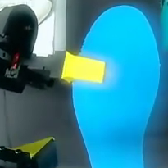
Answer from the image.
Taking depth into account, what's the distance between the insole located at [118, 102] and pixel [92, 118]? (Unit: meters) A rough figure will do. That's roughly 0.03 meters.
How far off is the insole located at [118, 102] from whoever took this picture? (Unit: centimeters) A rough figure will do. Roughly 17 centimeters from the viewpoint.
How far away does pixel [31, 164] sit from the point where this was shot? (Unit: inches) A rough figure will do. Approximately 3 inches.
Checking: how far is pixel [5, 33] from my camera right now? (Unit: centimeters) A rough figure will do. That's 18 centimeters.
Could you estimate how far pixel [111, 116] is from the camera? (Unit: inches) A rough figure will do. 7 inches, roughly.
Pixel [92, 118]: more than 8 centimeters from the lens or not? yes
